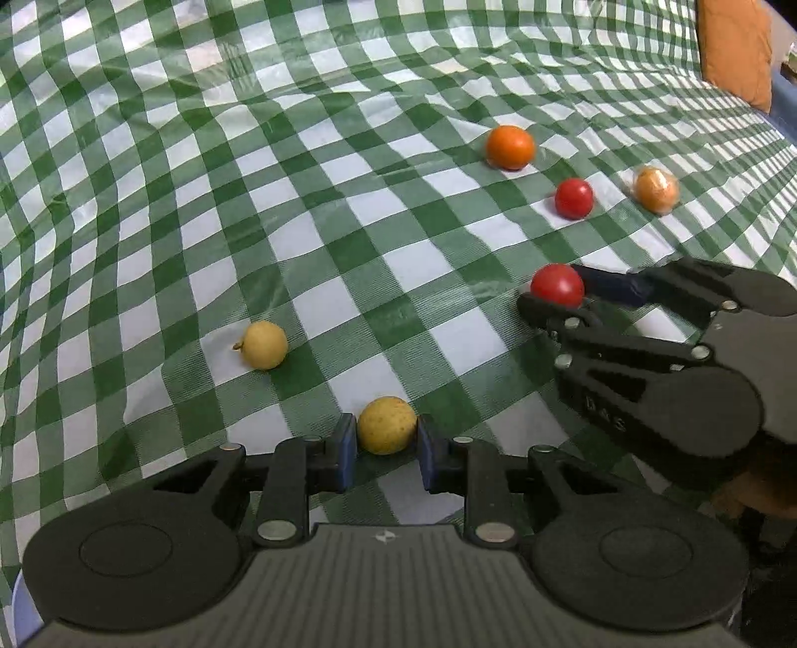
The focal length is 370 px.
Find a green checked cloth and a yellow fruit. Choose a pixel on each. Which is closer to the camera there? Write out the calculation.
Green checked cloth: at (211, 167), depth ≈ 27.7 cm
Yellow fruit: at (386, 426), depth ≈ 14.0 cm
Depths: 14.0 < 27.7
Closer: yellow fruit
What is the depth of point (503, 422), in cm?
16.8
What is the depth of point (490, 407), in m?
0.172
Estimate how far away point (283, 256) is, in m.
0.222
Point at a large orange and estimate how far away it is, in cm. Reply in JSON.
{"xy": [510, 147], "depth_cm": 24.4}
